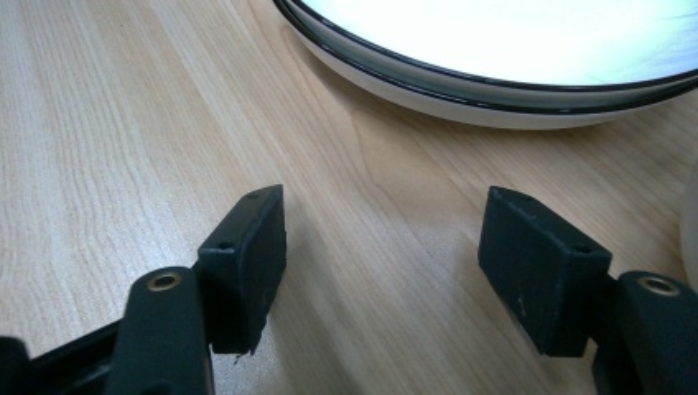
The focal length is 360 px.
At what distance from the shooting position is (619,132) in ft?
0.426

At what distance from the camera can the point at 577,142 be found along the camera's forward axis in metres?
0.128

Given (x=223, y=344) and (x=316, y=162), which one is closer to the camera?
(x=223, y=344)

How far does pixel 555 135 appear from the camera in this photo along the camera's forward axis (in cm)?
12.9

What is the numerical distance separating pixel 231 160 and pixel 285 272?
0.151ft

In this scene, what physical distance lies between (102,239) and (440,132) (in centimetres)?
11.7

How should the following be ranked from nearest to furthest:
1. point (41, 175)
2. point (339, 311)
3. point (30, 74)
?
point (339, 311)
point (41, 175)
point (30, 74)

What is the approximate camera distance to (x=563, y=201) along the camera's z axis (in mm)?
116

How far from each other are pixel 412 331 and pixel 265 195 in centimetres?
5.3

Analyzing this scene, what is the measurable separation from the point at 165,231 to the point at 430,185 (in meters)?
0.086

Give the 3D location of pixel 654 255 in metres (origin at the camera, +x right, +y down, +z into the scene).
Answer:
(0.092, 0.018, 0.106)

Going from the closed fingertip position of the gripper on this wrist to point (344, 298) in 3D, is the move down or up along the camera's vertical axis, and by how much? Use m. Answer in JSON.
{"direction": "down", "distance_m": 0.022}

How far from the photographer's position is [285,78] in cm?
14.4

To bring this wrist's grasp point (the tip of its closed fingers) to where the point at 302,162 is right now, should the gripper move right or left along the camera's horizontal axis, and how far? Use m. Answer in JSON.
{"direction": "left", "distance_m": 0.025}

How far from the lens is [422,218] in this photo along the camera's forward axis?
113 millimetres

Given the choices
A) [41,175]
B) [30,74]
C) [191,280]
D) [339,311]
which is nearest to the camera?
[191,280]

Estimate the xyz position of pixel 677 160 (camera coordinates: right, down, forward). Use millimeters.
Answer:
(115, -13, 124)

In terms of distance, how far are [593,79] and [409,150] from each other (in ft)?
0.222

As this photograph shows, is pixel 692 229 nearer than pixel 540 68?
Yes

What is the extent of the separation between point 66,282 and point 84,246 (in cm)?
1.1

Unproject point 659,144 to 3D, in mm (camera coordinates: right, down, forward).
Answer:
(111, -19, 127)

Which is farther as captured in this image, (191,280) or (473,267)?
(473,267)

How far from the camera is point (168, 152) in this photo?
0.415 ft

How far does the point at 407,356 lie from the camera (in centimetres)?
9.3

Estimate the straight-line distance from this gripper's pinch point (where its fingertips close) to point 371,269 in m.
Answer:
0.017

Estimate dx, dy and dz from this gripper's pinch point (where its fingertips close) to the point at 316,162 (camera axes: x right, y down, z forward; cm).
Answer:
(-2.0, -1.9, 1.2)

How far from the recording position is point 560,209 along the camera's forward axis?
0.114 metres
